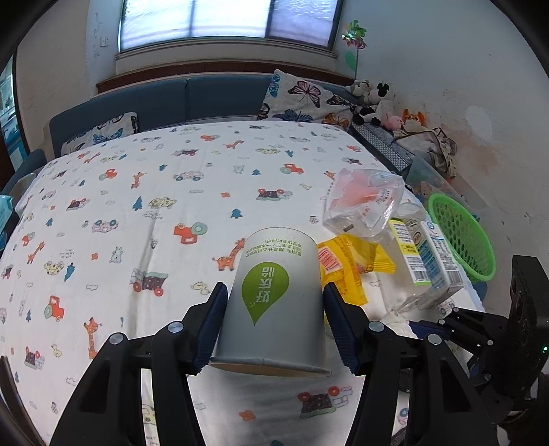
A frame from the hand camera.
Input: Depth estimate for the point at <204, 106>, please.
Output: 40.5 inches
Input: Estimate the distance from the camera to the point at <324, 65>.
Output: 60.6 inches
Input: As seen in the photo, which lies farther from the camera: the point at <375, 261> or the point at <255, 262>?
Output: the point at <375, 261>
Input: Taking 7.4 inches as the threshold, is the point at <111, 143> beyond it from the camera? True or false?
Output: true
Input: What depth would a depth sensor at the camera report for the point at <364, 152>?
Output: 20.0 inches
